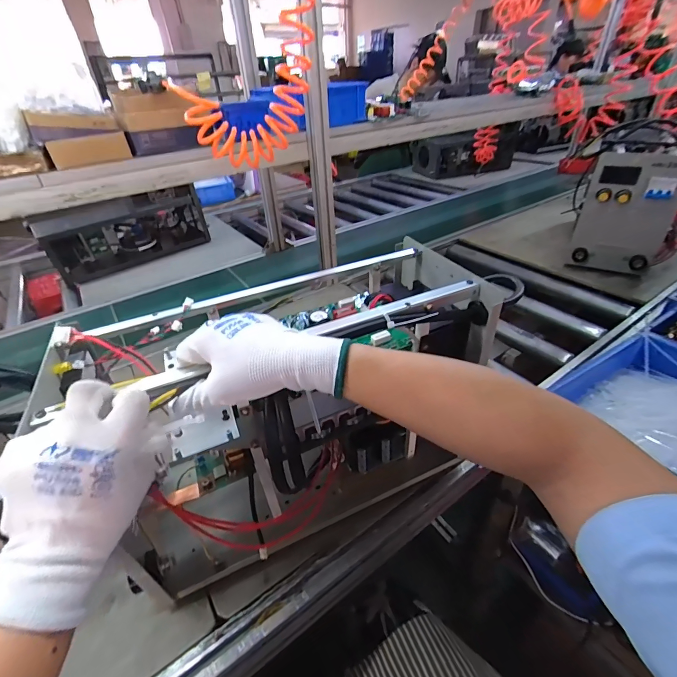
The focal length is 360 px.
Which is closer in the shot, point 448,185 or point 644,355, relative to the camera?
point 644,355

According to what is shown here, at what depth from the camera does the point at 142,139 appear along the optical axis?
0.711 meters

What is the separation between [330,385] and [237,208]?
1.728 m

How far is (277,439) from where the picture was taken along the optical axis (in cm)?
35.4

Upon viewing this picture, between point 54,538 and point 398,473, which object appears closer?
point 54,538

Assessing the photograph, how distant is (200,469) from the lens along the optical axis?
1.383 feet

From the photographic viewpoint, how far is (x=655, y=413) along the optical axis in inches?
21.93

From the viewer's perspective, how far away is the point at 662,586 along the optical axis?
18.5cm

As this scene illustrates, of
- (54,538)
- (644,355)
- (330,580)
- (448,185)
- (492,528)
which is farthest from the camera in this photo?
(448,185)

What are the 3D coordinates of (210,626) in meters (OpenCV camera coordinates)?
(-0.152, 0.341, 0.421)

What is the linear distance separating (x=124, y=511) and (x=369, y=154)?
2.642 metres

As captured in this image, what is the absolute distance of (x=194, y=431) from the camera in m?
0.350

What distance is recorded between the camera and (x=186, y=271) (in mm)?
1318

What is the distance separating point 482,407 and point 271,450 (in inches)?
8.44

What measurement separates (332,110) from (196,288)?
0.655m

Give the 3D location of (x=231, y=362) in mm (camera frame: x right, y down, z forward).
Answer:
(-82, 19, 272)

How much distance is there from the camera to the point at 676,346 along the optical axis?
0.644 metres

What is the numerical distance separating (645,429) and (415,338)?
43.2 cm

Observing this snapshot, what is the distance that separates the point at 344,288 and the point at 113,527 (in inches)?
33.84

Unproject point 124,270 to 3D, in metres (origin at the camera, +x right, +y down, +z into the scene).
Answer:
(-0.811, -0.259, 1.347)

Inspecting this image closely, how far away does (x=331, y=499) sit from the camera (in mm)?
519

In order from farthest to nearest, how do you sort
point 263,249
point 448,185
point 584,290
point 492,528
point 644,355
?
point 448,185
point 263,249
point 584,290
point 492,528
point 644,355

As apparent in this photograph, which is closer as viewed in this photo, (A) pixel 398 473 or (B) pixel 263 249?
(A) pixel 398 473
